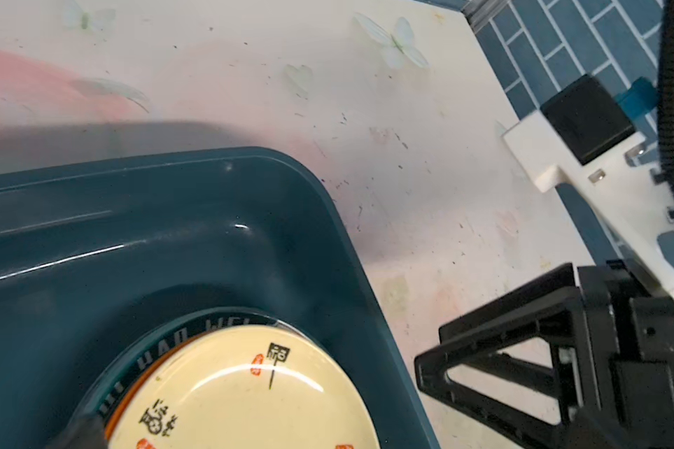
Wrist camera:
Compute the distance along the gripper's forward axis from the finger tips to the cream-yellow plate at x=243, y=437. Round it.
10 cm in the pointing direction.

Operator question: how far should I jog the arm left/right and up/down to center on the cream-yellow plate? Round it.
5 cm to the left and 15 cm down.

